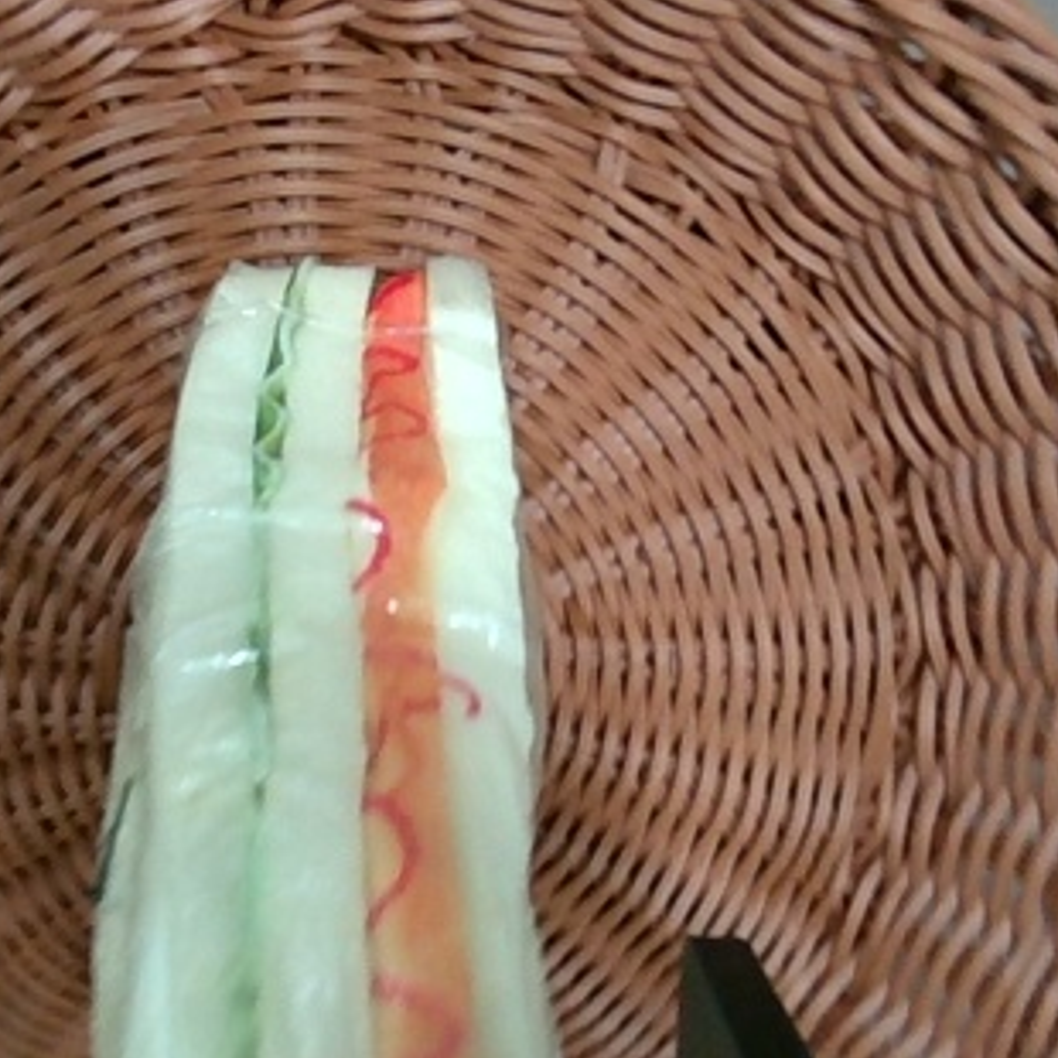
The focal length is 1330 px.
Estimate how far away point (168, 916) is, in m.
0.150
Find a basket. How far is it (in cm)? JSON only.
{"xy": [940, 383], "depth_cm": 22.9}
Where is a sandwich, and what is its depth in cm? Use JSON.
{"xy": [322, 786], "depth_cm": 15.7}
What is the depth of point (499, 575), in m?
0.183
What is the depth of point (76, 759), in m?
0.250
